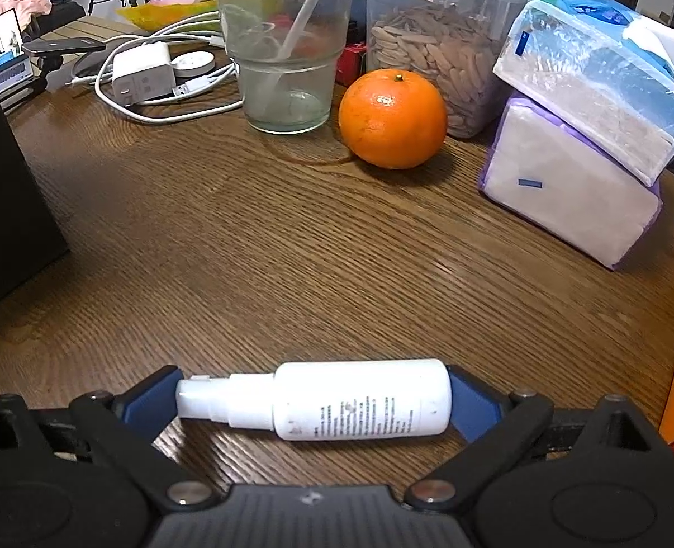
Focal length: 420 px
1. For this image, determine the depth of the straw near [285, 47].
216 mm
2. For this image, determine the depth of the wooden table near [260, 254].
202 mm
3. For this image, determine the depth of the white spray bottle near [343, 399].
134 mm
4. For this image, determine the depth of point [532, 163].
200 mm
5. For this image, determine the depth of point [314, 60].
228 mm
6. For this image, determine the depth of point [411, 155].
225 mm
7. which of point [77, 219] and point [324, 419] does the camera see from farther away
Point [77, 219]
